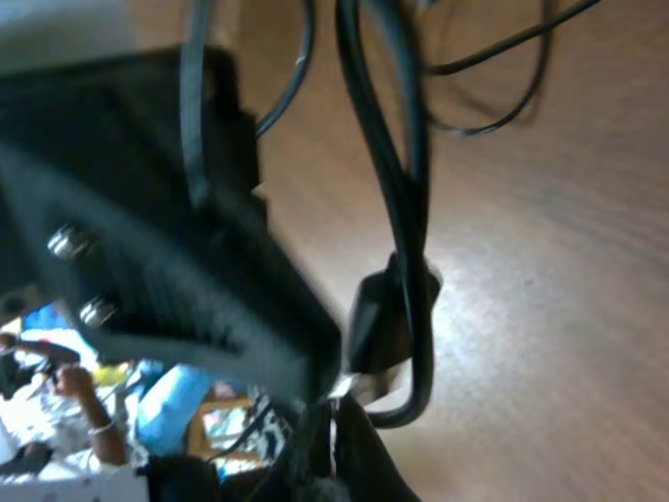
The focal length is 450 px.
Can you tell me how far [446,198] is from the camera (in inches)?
11.35

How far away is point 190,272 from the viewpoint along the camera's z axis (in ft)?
0.28

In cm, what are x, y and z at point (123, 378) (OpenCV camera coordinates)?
(-78.3, 47.4, 168.0)

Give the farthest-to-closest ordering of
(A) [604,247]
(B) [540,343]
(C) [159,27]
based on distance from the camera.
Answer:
1. (C) [159,27]
2. (B) [540,343]
3. (A) [604,247]

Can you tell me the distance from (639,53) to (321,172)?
29.8 cm

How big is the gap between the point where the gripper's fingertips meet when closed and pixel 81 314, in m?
0.07

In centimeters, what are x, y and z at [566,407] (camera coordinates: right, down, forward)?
(11.1, 7.5, 21.3)

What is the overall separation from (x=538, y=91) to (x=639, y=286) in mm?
107

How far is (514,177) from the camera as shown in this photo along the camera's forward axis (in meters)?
0.24

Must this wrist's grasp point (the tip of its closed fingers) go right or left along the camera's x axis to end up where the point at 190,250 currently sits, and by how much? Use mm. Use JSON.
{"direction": "left", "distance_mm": 27}

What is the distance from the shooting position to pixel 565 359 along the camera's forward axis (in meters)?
0.21

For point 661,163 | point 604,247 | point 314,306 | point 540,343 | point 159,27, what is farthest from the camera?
point 159,27

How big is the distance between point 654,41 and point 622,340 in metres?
0.12

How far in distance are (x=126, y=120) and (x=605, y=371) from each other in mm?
208

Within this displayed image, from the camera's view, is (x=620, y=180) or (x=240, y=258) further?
(x=620, y=180)

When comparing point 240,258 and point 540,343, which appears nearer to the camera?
point 240,258

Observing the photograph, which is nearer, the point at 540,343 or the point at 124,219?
the point at 124,219

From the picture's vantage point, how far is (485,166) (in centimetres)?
26.0

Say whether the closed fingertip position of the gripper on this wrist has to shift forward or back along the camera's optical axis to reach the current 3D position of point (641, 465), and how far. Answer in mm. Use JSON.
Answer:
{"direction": "forward", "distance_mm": 88}

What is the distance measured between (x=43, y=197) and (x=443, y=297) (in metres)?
0.24

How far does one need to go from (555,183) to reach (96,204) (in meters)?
0.20

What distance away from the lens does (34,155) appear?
88 millimetres

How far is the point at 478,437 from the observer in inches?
10.33

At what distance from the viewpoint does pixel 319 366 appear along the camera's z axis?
0.08 metres

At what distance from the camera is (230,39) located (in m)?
0.72

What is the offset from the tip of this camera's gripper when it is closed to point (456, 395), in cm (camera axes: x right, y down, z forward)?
(7.5, 5.5, 18.4)

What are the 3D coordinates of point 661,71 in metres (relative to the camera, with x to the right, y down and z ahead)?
(0.131, -0.072, 0.177)
